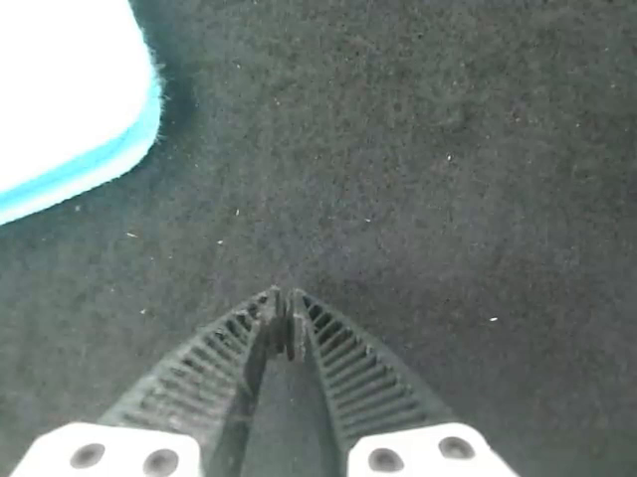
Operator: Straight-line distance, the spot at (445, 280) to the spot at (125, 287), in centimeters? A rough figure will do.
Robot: 10 cm
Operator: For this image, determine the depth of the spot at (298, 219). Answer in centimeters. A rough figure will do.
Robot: 15 cm
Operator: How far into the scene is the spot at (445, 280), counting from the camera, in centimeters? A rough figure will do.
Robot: 14 cm
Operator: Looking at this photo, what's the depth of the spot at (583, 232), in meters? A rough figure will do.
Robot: 0.14 m
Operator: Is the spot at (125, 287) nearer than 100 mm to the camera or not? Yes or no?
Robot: No
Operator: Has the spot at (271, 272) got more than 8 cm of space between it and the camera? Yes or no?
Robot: Yes
